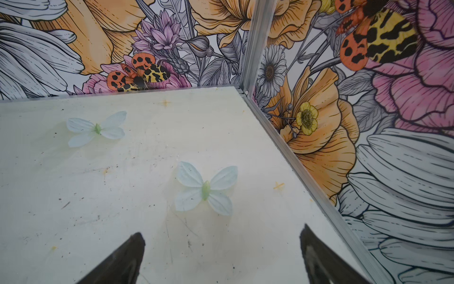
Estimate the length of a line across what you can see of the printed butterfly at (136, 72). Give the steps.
Real size ≈ 13.2 cm
Edges: (108, 86), (156, 64)
Apparent size = sqrt((156 - 108)^2 + (86 - 64)^2) = 53 px
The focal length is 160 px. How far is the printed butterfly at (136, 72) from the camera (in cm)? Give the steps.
Distance = focal length * real size / apparent size = 160 * 13.2 / 53 = 39.8 cm
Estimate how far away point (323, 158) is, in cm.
31.6
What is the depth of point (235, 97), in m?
0.430
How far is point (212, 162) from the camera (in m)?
0.286
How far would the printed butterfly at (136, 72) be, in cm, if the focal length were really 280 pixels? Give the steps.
Distance = focal length * real size / apparent size = 280 * 13.2 / 53 = 69.7 cm
